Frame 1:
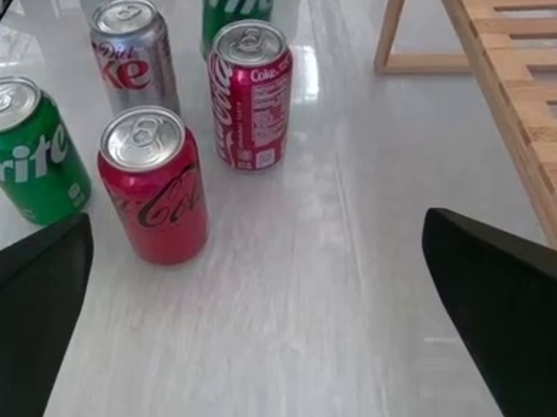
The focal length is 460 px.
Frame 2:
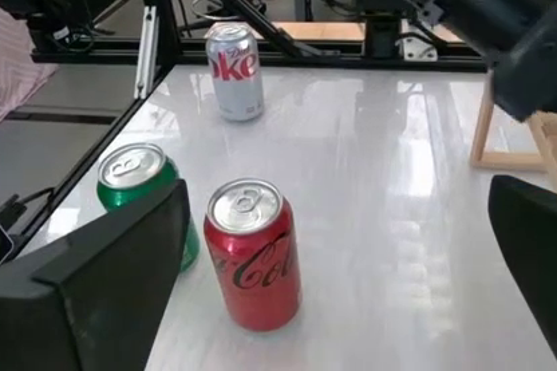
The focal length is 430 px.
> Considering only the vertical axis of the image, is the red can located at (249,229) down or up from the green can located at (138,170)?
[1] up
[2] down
2
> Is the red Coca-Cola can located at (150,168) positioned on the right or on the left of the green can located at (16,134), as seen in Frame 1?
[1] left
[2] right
2
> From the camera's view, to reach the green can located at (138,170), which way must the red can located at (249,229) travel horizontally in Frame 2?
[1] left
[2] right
1
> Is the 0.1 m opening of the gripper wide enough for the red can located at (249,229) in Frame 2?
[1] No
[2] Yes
2
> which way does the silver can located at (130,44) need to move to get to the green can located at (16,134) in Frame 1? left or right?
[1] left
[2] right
1
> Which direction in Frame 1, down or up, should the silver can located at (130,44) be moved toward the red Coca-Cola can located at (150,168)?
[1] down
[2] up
1
